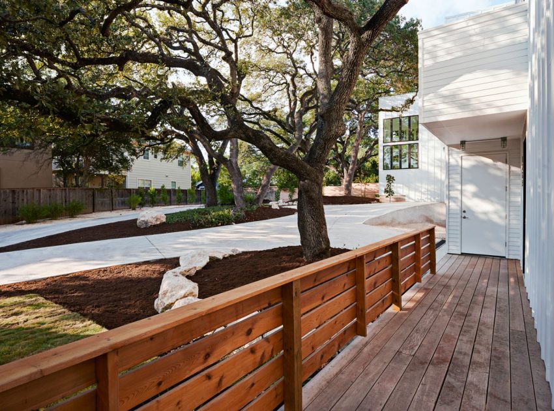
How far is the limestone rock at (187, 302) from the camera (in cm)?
390.0
